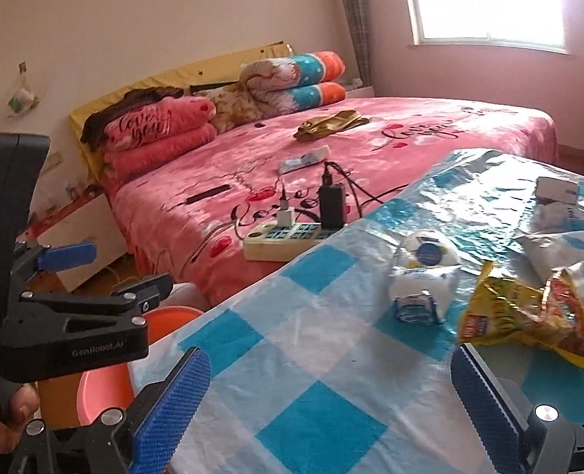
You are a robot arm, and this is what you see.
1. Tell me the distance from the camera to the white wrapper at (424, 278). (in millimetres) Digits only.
205
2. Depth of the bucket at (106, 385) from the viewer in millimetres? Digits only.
349
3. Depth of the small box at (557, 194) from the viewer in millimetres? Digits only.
240
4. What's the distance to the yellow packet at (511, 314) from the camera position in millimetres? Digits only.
150
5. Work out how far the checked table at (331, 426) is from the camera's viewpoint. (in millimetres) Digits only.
154
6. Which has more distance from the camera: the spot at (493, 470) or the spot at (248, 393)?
spot at (248, 393)
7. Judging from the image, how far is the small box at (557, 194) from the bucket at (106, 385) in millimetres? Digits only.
605
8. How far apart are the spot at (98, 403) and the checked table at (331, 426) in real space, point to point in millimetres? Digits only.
337
